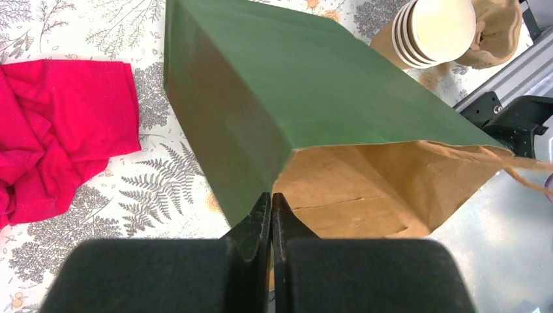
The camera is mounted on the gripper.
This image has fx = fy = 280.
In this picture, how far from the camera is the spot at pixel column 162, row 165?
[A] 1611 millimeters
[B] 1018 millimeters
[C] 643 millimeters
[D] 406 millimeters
D
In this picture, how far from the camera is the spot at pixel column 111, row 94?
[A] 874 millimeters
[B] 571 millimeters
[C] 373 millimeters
C
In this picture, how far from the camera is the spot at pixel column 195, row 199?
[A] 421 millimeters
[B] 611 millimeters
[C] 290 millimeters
A
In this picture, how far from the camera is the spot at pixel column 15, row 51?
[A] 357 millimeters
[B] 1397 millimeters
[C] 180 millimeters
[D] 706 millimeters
A
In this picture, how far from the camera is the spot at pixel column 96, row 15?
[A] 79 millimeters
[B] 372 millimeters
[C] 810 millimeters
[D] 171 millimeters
B
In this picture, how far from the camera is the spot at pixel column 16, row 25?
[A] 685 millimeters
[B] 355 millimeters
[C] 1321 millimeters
B
